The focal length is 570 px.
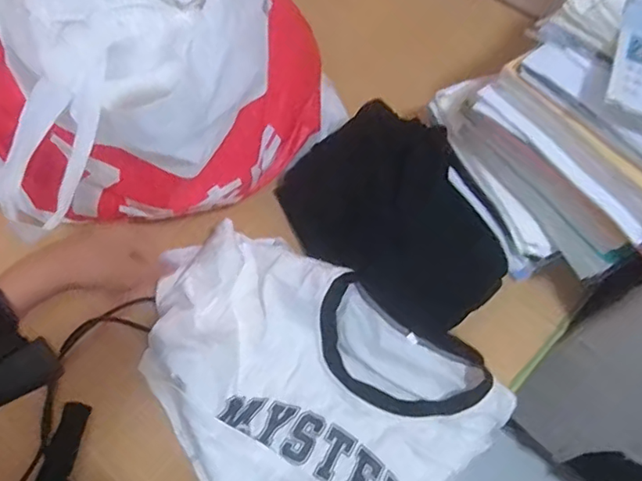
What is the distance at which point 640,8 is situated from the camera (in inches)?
22.62

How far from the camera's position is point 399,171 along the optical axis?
64.5 centimetres

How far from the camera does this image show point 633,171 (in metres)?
0.538

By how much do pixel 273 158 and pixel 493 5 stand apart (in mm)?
453

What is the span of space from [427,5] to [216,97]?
572 millimetres

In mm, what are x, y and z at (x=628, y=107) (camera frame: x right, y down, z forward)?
(252, -108, 515)

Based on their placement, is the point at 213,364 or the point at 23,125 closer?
the point at 23,125

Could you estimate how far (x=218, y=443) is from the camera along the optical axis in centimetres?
53.6

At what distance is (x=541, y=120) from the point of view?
0.570 meters

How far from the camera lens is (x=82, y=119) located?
1.327 ft

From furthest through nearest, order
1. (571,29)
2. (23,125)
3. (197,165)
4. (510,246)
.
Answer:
1. (510,246)
2. (571,29)
3. (197,165)
4. (23,125)

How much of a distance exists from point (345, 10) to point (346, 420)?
0.686 metres

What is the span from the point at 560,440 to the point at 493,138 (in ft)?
1.570

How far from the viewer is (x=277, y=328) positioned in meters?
0.626

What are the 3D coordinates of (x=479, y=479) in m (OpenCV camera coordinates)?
(0.298, 0.457, 1.097)

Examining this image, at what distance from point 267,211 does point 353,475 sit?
32.9cm

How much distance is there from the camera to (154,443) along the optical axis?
22.57 inches

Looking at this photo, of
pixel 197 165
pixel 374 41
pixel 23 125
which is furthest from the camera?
pixel 374 41

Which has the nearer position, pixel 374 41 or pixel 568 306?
pixel 568 306

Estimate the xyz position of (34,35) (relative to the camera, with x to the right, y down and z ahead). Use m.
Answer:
(-0.293, -0.208, 0.567)

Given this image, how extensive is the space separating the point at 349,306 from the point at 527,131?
0.793 feet

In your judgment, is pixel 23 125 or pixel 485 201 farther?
pixel 485 201

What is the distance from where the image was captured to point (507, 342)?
2.176ft
